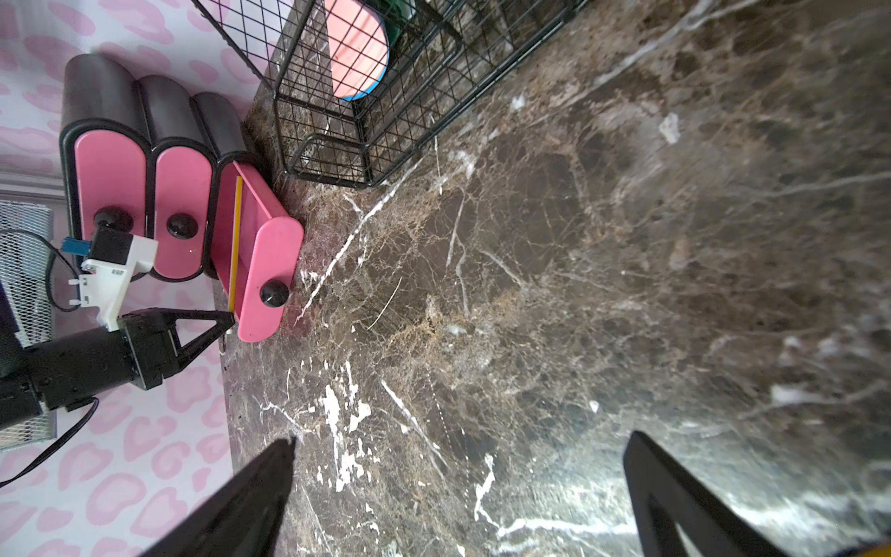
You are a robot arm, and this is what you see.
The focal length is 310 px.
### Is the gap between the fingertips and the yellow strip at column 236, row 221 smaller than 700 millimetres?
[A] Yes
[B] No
[A] Yes

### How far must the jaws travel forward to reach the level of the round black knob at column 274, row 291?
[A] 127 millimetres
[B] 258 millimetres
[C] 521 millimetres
[B] 258 millimetres

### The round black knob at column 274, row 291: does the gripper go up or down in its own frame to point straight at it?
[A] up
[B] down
[B] down

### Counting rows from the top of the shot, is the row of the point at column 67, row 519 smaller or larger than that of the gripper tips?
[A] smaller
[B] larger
[B] larger

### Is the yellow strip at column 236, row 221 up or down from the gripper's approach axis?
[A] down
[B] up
[A] down

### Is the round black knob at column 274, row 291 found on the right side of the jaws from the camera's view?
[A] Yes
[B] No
[B] No

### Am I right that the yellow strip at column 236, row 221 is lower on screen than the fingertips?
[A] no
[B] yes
[A] no

